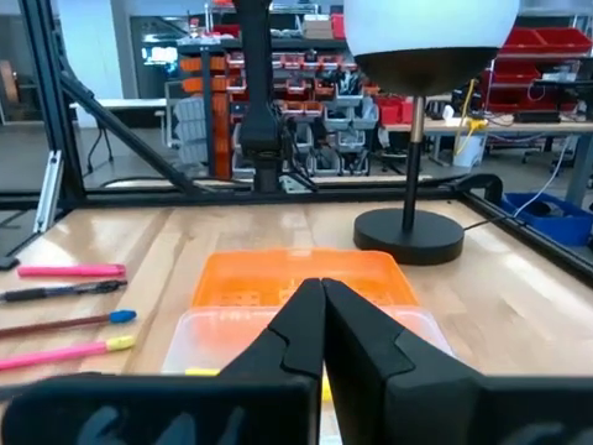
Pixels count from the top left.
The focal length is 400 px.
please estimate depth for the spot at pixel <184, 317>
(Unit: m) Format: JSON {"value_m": 0.340}
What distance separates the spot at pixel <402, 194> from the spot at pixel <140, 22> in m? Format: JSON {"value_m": 4.557}
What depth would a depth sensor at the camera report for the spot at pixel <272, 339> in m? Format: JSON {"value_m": 0.070}
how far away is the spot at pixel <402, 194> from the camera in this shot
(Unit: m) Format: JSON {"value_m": 0.749}
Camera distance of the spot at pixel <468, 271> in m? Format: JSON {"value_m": 0.495}
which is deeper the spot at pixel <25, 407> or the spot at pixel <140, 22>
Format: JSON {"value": "spot at pixel <140, 22>"}
